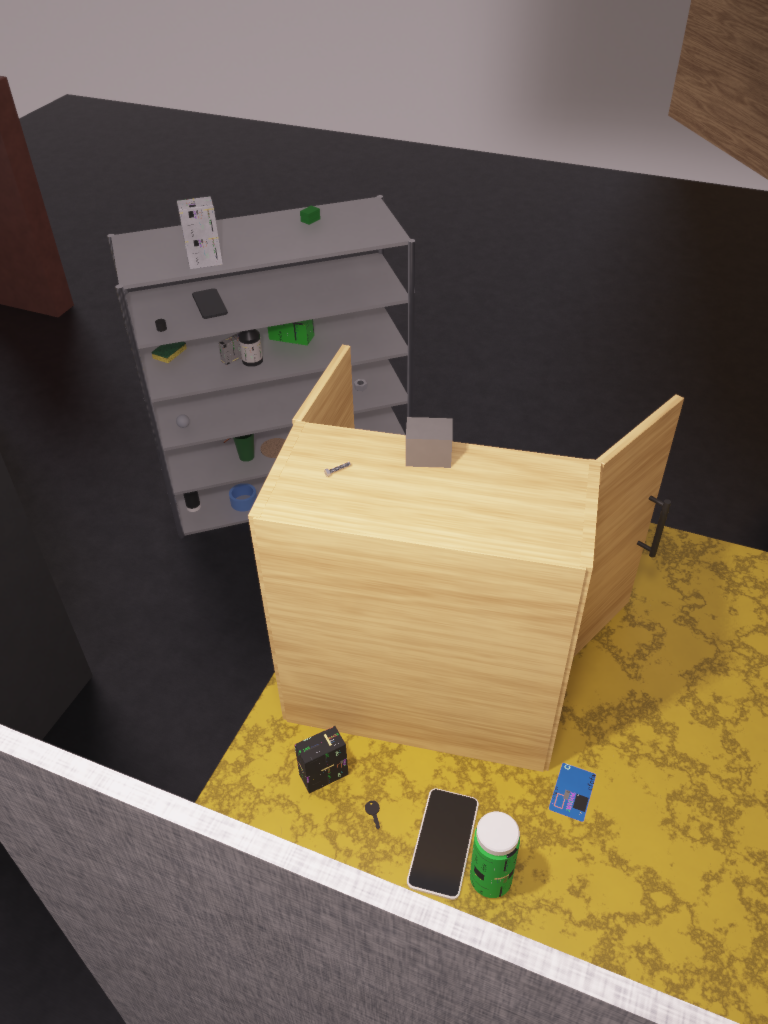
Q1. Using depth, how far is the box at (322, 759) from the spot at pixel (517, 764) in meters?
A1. 0.31

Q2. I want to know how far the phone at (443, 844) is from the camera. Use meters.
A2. 1.27

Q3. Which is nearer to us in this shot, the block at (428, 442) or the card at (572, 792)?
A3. block

